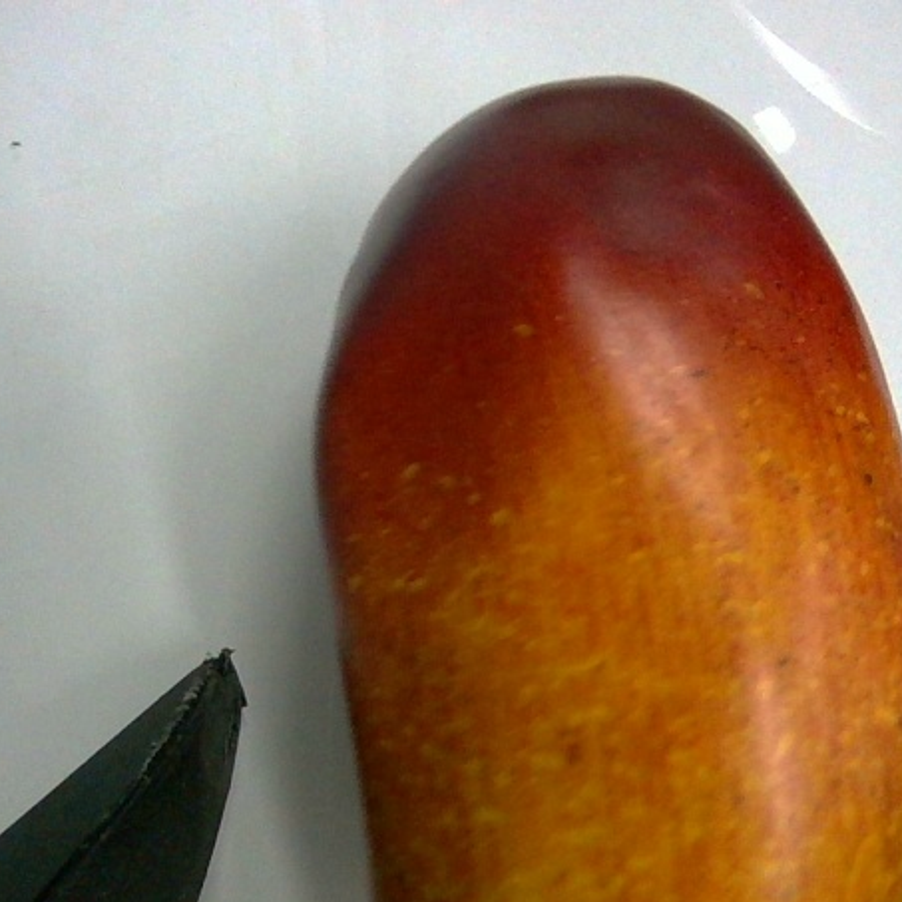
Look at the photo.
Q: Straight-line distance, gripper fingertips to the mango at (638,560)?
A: 42 millimeters.
